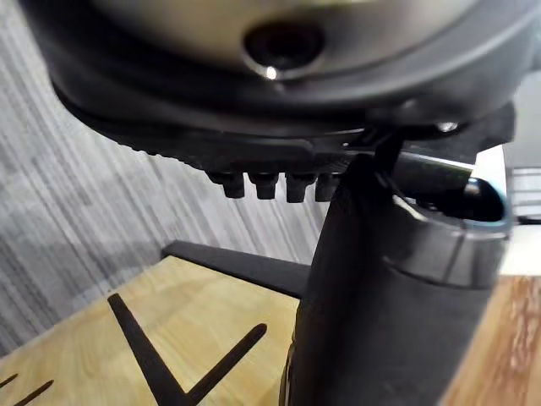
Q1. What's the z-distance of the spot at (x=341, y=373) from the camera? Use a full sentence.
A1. The distance between the lens and the spot at (x=341, y=373) is 6.0cm.

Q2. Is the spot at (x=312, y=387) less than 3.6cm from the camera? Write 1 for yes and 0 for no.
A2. 0

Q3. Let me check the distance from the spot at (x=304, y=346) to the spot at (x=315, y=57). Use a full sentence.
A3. The direct distance between the spot at (x=304, y=346) and the spot at (x=315, y=57) works out to 7.1cm.

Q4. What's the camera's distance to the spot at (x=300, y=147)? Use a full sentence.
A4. The spot at (x=300, y=147) is at a depth of 6.1cm.

